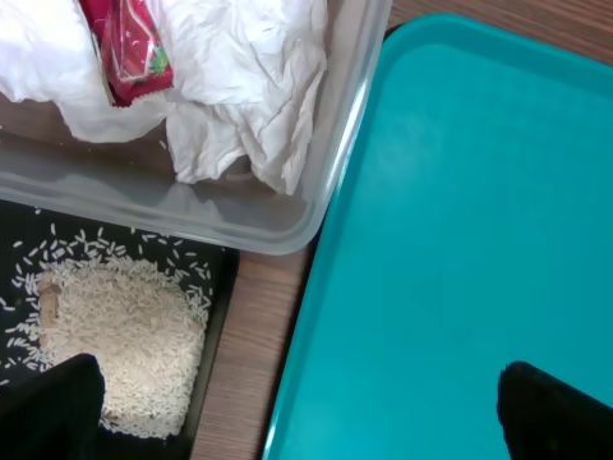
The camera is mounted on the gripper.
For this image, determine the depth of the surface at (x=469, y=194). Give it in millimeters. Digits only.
289
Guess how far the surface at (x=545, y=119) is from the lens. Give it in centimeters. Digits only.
28.6
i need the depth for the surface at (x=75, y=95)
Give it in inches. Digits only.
9.3
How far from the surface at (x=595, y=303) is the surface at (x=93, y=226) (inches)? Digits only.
14.5
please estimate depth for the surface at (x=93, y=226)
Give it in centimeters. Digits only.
26.3
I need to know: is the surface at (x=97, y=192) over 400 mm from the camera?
no
